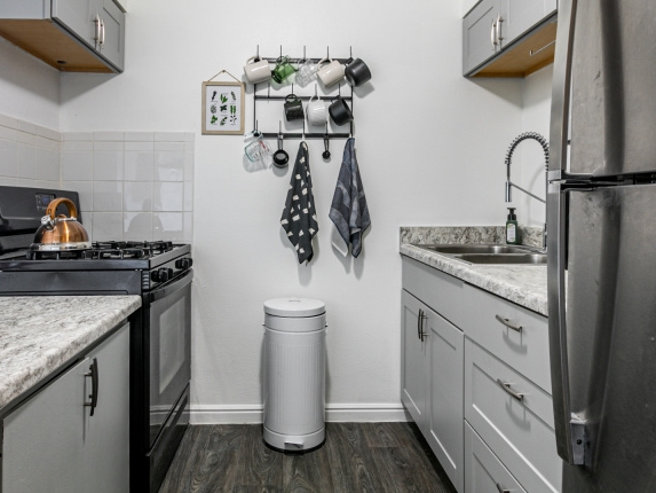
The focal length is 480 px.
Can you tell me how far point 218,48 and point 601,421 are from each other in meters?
2.42

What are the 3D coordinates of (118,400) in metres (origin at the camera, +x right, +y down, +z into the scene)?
(-0.69, 0.50, 1.54)

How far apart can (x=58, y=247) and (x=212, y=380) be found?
1187 mm

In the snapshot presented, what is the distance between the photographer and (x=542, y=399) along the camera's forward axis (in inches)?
48.8

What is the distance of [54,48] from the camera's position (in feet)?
6.90

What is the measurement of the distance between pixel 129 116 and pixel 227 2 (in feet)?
2.63

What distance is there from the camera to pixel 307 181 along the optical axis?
250 centimetres

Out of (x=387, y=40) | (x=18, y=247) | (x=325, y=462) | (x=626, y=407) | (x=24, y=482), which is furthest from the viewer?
(x=387, y=40)

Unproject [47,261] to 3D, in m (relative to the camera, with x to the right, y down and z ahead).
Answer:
(-1.00, 0.05, 1.65)

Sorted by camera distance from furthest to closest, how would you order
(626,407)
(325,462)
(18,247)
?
(325,462), (18,247), (626,407)

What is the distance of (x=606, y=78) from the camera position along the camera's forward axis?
0.77 meters

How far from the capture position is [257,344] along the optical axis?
2634 mm

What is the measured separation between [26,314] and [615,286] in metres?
1.43

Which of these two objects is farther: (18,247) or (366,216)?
(366,216)

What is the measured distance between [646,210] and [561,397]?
0.35 metres

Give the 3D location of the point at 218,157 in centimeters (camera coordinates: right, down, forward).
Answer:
(-60, -48, 256)

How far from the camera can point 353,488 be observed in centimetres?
202

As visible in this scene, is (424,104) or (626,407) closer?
(626,407)

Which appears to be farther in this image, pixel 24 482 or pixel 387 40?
pixel 387 40

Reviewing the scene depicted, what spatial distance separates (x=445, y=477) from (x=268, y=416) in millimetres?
843

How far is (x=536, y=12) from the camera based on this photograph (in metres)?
1.87

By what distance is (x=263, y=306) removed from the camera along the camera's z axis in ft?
8.05

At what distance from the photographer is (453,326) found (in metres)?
1.89
